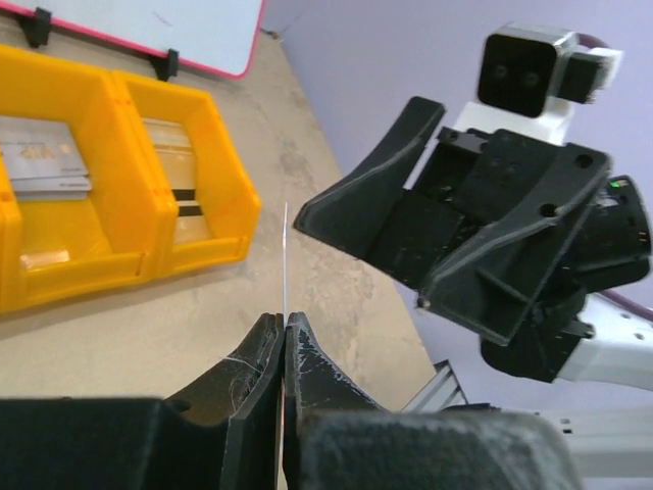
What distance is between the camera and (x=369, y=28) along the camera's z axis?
2.612 ft

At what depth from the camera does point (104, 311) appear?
35.3 centimetres

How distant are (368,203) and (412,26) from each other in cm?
63.6

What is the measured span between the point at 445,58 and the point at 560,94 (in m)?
0.54

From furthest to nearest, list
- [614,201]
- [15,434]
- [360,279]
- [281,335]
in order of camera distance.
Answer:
[360,279] > [614,201] > [281,335] > [15,434]

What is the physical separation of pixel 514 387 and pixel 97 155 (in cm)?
69.4

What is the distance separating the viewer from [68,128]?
0.39 metres

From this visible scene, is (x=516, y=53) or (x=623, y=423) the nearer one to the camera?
(x=516, y=53)

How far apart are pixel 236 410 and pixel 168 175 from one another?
0.42 metres

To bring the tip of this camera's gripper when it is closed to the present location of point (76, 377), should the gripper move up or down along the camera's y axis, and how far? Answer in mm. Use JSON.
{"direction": "down", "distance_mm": 71}

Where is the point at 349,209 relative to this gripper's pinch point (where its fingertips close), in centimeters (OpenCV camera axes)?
(2.5, -4.4, 7.2)

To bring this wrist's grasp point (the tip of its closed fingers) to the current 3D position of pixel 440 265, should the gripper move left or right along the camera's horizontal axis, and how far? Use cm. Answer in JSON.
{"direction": "right", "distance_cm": 5.6}

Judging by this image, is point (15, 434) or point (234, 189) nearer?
point (15, 434)

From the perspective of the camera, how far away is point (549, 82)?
0.23 metres

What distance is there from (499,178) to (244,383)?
19.5cm

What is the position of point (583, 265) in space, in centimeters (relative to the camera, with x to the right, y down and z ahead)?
(16.3, 1.3, 28.4)

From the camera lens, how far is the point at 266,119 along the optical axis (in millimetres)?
699

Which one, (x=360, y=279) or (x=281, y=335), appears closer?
(x=281, y=335)

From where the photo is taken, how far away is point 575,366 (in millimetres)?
330

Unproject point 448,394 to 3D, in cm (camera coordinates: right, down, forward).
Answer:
(20.5, 25.2, 74.4)

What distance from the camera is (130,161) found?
352mm

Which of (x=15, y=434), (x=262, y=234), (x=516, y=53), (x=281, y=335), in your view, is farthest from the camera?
(x=262, y=234)

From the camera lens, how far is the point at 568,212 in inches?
8.19

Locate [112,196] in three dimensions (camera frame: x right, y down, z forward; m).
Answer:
(-0.184, -0.042, 0.369)

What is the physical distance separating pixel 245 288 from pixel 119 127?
0.713 ft

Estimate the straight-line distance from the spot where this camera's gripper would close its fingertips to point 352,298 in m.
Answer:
0.52

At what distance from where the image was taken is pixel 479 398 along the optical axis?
0.76 meters
